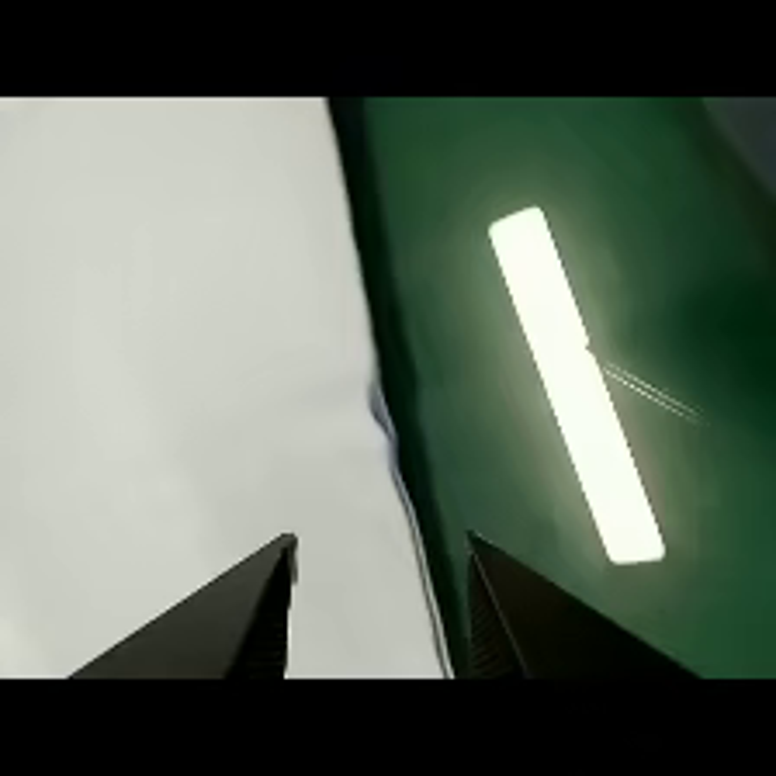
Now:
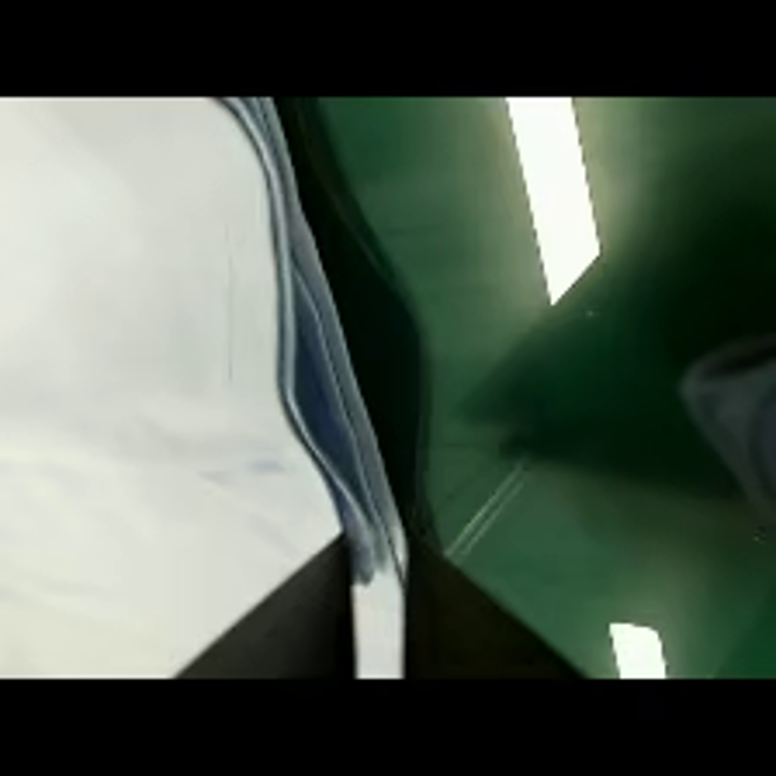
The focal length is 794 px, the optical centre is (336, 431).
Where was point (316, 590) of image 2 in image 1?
on the gripper
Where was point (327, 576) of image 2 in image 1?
on the gripper
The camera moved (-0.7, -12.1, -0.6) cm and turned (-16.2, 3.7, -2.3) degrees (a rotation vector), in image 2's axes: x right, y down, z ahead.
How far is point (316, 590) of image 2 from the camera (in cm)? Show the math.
Same point in image 1: it moves with the camera, so can't triangulate
Depth: about 13.5 cm
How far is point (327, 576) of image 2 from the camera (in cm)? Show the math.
Same point in image 1: it moves with the camera, so can't triangulate
Depth: about 14.1 cm
